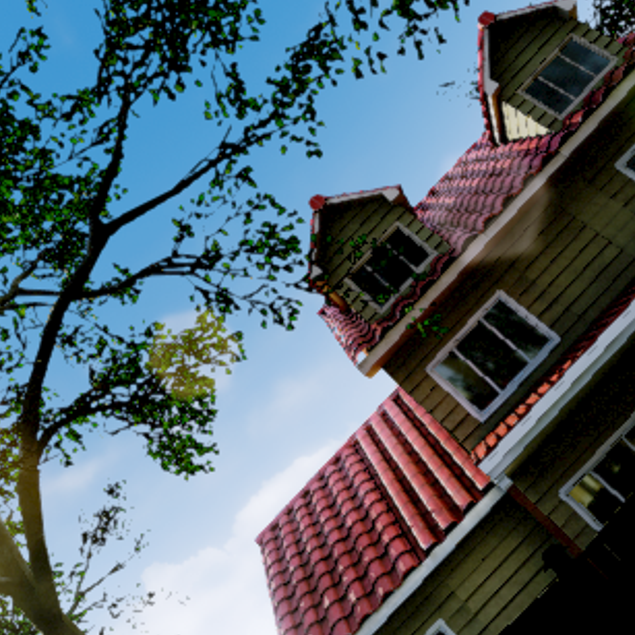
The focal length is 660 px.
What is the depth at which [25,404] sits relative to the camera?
35.3ft

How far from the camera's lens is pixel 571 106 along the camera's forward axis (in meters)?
12.3

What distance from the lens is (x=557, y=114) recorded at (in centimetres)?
1240

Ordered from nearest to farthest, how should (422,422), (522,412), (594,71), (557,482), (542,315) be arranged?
1. (522,412)
2. (557,482)
3. (542,315)
4. (594,71)
5. (422,422)

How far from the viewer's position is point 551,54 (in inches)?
501

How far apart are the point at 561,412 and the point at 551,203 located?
13.8ft

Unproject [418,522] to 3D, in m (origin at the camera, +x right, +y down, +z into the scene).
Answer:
(1.88, 3.72, 12.25)

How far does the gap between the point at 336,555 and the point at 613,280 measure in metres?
7.48

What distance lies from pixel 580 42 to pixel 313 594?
12.0 m

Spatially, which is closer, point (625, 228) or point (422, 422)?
point (625, 228)

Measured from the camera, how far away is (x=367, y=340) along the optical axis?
490 inches

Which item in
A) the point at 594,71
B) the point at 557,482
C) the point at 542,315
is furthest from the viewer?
the point at 594,71

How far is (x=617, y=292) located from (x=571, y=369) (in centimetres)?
275

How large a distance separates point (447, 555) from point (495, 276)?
16.6 feet

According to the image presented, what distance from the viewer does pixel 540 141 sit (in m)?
12.5

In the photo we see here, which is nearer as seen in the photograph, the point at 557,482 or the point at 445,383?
the point at 557,482

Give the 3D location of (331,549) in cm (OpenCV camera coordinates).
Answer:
(33, 473, 1380)

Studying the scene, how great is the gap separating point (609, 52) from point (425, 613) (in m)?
10.9

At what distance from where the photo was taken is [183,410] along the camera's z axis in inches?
597

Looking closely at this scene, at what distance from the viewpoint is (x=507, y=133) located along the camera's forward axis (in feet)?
46.0

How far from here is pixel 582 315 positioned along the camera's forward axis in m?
11.4

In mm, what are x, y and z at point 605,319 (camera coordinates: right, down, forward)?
(4449, 17, 10158)

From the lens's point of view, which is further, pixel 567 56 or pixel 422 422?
pixel 422 422
